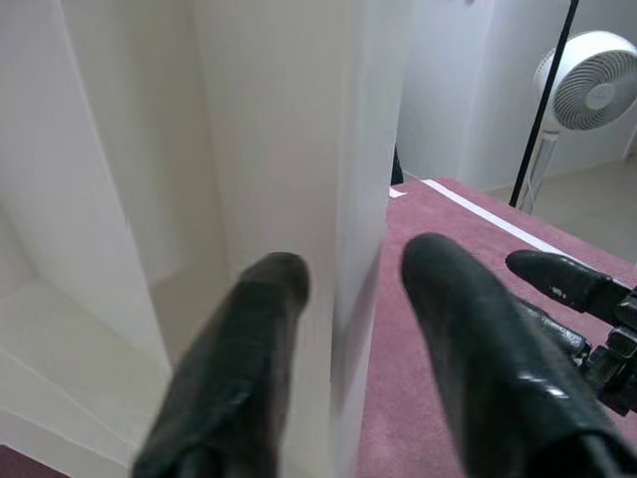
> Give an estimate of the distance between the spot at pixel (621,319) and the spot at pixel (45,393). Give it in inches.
13.4
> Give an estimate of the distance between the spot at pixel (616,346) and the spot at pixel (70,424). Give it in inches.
12.0
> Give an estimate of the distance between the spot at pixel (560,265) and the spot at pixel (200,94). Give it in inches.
9.8
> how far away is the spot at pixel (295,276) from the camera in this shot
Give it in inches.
3.2
